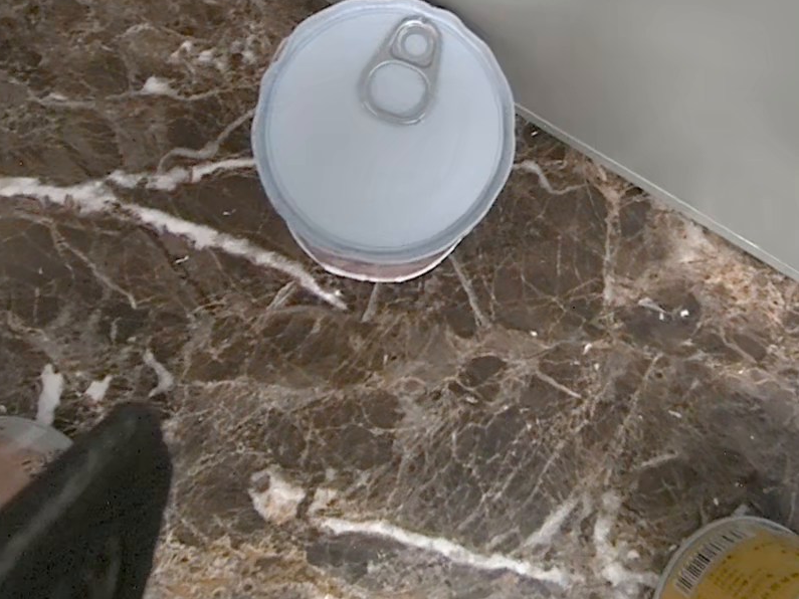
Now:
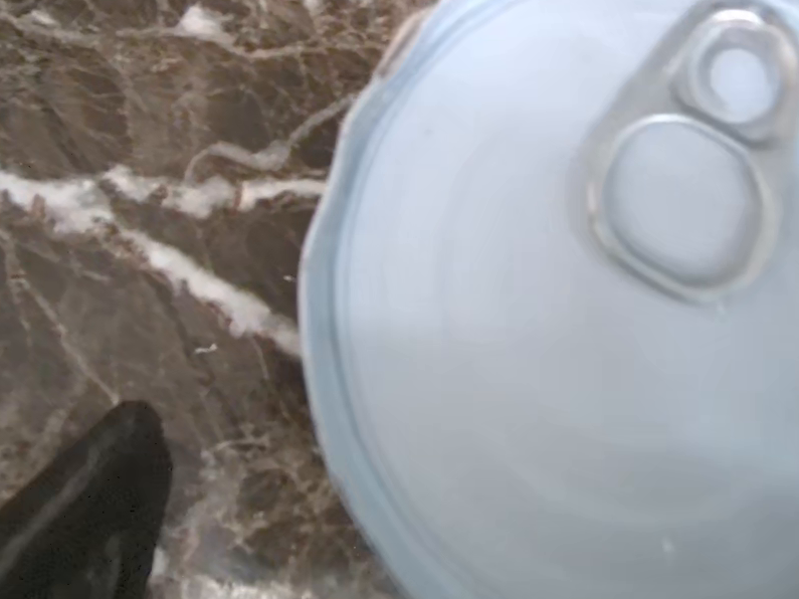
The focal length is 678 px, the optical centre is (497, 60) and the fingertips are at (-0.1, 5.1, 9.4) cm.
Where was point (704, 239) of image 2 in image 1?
[408, 103]
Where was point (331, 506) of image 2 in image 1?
[265, 327]
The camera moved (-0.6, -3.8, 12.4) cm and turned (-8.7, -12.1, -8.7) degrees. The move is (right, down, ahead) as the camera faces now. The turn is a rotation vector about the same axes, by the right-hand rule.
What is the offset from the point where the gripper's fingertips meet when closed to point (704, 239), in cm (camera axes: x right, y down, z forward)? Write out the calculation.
In image 1: (408, 103)
Lens distortion: small
Without the rotation = (408, 103) rotated by (8.7, 12.1, 8.7) degrees = (554, -3)
Parallax in y = -3 - 239 = -242 px
Pixels from centre = -3 - 60 = -63 px
Depth = (focal length * move down - pixels from centre * move ahead) / parallax = (678 * (-3.8) - (-63) * 12.4) / (-242) = (-2576.4 - (-781.2)) / (-242) = -1795.2 / (-242) = 7.4 cm
Right of the camera ≈ 2.3 cm
Down from the camera ≈ 1.8 cm
From the fingertips = (right, down, depth) - fingertips = (2.3, 1.8, 7.4) - (-0.1, 5.1, 9.4) = (2.4, -3.3, -2.0) cm
Between the fingers? no
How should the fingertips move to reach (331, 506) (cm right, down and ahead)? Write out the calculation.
In image 1: (265, 327)
Lens distortion: small
Without the rotation = (265, 327) rotated by (8.7, 12.1, 8.7) degrees = (396, 180)
Parallax in y = 180 - 506 = -326 px
Pixels from centre = 180 - 60 = 120 px
Depth = (focal length * move down - pixels from centre * move ahead) / parallax = (678 * (-3.8) - 120 * 12.4) / (-326) = (-2576.4 - 1488) / (-326) = -4064.4 / (-326) = 12.5 cm
Right of the camera ≈ -3.1 cm
Down from the camera ≈ 7.7 cm
From the fingertips = (right, down, depth) - fingertips = (-3.1, 7.7, 12.5) - (-0.1, 5.1, 9.4) = (-3.0, 2.6, 3.1) cm
Between the fingers? no
